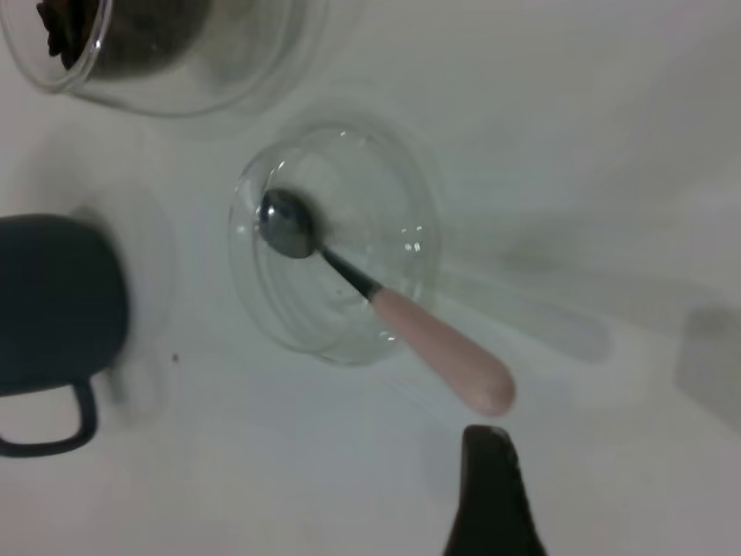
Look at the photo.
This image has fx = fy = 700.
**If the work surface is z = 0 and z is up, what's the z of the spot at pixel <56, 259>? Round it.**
approx. 4cm

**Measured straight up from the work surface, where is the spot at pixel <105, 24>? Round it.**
approx. 7cm

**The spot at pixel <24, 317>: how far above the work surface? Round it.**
approx. 6cm

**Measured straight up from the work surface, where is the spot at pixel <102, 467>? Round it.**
approx. 0cm

